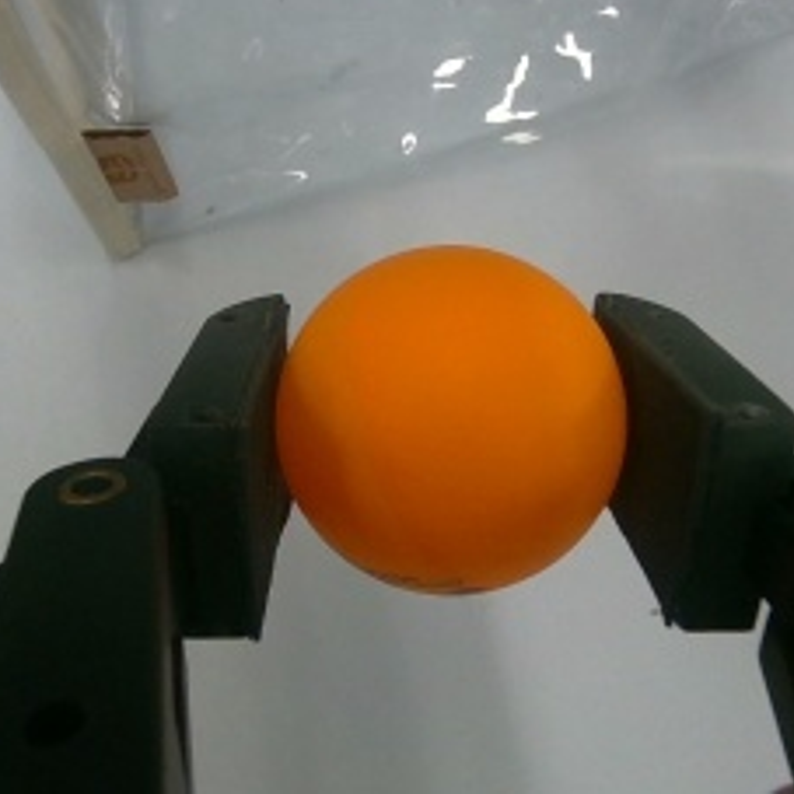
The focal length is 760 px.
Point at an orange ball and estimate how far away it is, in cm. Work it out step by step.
Location: (452, 400)
Endpoints: (278, 419), (624, 419)
Size in pixels = 624 - 278 = 346 px
Real size ≈ 4.1 cm
Depth = focal length * real size / size in pixels = 760 * 4.1 / 346 = 9.0 cm
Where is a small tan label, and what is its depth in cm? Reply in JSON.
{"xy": [124, 148], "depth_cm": 19.8}
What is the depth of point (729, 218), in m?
0.227
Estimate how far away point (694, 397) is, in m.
0.079
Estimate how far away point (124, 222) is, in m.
0.228
